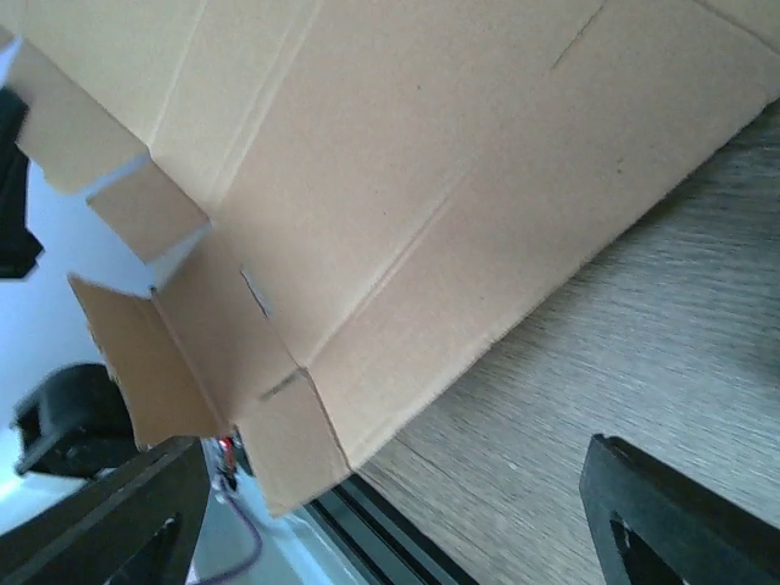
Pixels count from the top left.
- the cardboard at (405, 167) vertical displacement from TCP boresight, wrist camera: 0.04 metres up.
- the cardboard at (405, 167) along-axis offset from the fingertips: 0.10 metres.
